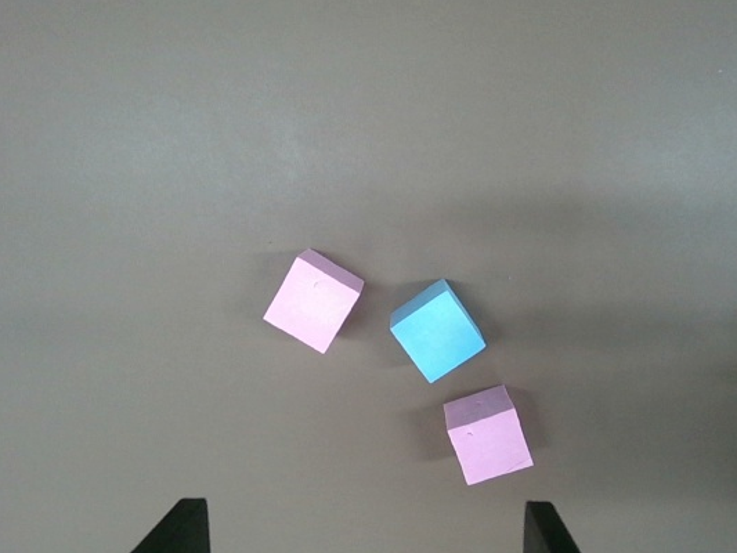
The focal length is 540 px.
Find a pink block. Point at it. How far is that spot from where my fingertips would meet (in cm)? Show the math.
Where the fingertips would meet: pixel (366, 532), depth ≈ 16.4 cm
Pink block: pixel (483, 423), depth ≈ 47.8 cm
Ahead = object depth - fingertip depth = 47.8 - 16.4 = 31.4 cm
Right of the fingertips ≈ 8.5 cm
Down from the fingertips ≈ 2.2 cm
Straight-line distance = √(ahead² + right² + down²) = √(31.4² + 8.5² + 2.2²) = 32.6 cm
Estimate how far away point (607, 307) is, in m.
0.508
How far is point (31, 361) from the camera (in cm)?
52.9
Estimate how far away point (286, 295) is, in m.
0.451
